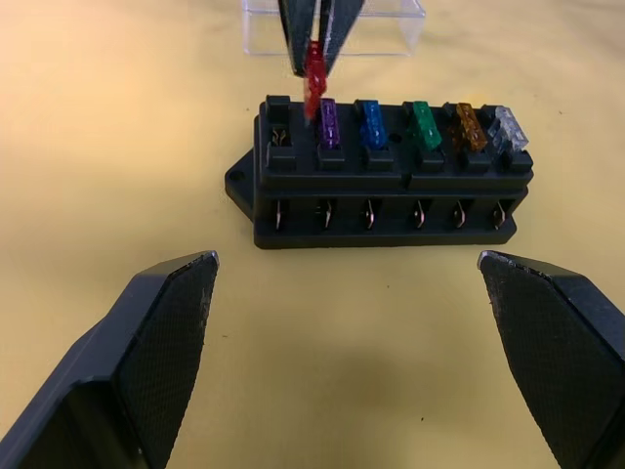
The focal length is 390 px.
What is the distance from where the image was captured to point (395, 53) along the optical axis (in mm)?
220

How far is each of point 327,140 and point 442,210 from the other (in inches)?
2.06

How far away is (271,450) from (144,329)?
0.062 metres

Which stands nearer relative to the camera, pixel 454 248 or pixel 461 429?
pixel 461 429

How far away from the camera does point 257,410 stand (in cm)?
10.9

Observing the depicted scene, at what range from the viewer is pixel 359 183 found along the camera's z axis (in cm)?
13.0

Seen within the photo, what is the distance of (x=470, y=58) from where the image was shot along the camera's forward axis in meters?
0.225

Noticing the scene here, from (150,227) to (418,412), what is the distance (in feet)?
0.359

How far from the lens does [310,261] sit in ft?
0.468

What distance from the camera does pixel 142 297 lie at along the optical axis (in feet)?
0.228

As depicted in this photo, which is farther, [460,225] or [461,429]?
[460,225]

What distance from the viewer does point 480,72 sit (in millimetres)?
217

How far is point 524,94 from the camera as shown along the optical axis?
210 millimetres

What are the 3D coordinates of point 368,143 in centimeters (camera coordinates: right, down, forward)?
(1.9, -3.0, 13.1)

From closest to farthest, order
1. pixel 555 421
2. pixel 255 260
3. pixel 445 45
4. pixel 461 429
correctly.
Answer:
pixel 555 421 < pixel 461 429 < pixel 255 260 < pixel 445 45

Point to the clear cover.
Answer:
(391, 33)

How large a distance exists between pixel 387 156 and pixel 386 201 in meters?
0.016

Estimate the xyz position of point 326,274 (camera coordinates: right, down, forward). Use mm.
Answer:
(5, 15, 140)
